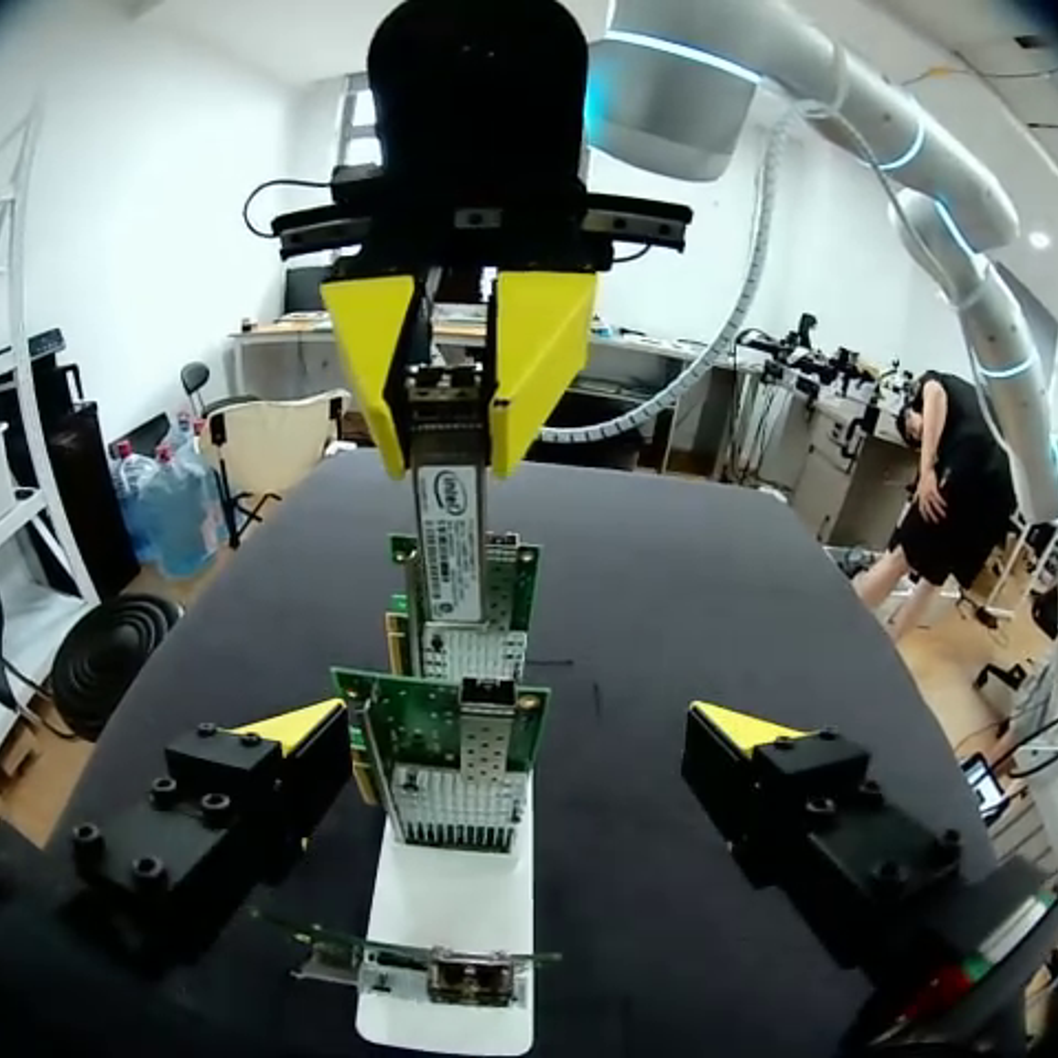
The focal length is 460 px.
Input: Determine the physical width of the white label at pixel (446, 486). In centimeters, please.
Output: Maybe 1.2 cm.
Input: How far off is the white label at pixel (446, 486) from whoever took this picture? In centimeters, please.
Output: It's roughly 8.5 cm from the lens.
